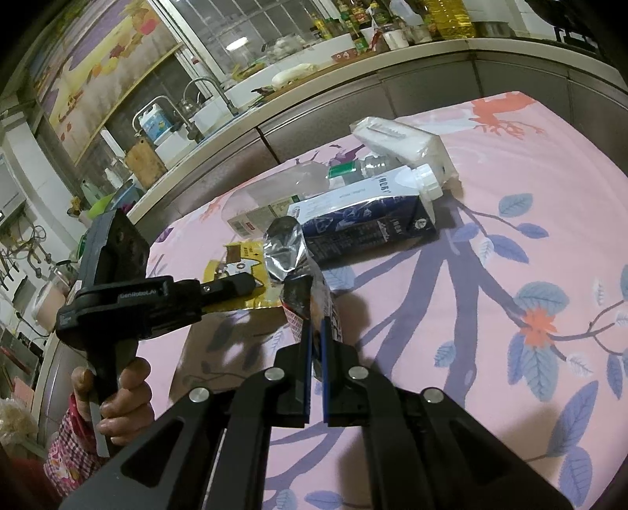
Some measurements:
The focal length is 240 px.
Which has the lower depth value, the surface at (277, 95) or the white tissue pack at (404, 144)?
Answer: the white tissue pack at (404, 144)
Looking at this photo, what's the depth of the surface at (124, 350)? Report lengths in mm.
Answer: around 133 millimeters
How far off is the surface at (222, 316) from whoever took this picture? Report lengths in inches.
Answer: around 10 inches
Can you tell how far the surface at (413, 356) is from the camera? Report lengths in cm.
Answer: around 14 centimeters
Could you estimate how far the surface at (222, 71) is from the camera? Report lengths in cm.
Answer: around 81 centimeters
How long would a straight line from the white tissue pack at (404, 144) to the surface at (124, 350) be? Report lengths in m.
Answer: around 0.28 meters
